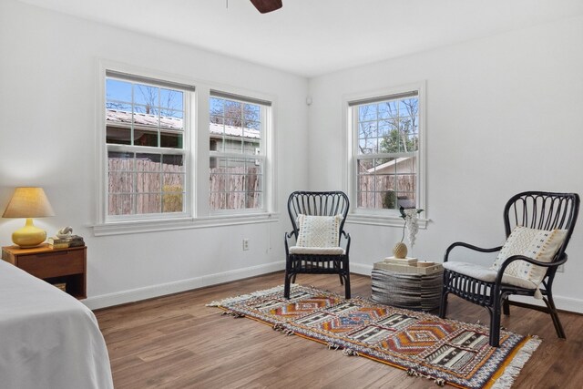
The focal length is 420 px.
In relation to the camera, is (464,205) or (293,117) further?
(293,117)

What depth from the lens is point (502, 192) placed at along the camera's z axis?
3.93 m

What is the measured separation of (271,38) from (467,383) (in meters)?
3.34

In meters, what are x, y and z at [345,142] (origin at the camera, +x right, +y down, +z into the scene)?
(0.67, -0.64, 5.17)

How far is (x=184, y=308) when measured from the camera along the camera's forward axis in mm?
3691

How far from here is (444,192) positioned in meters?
4.30

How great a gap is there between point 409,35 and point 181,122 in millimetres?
2417

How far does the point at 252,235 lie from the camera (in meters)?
4.95

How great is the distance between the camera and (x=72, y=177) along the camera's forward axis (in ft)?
11.6

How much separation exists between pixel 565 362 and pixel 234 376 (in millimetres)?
1996

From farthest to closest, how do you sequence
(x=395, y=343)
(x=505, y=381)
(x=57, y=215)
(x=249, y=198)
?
(x=249, y=198)
(x=57, y=215)
(x=395, y=343)
(x=505, y=381)

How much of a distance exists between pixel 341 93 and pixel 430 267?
254 centimetres

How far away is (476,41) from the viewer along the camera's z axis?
4066 mm

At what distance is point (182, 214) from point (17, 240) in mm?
1565

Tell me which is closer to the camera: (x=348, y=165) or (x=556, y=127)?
(x=556, y=127)

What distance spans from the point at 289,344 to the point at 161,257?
183cm

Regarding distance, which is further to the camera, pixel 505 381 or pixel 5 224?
pixel 5 224

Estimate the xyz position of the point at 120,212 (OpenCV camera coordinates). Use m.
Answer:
(-1.59, 0.17, 3.91)

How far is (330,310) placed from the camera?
3.58m

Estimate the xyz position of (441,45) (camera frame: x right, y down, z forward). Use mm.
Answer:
(1523, -1519, 4262)

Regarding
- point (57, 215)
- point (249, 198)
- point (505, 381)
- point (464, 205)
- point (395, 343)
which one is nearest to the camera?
point (505, 381)

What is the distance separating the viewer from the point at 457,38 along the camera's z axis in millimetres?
4074

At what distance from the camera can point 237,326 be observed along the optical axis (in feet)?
10.6
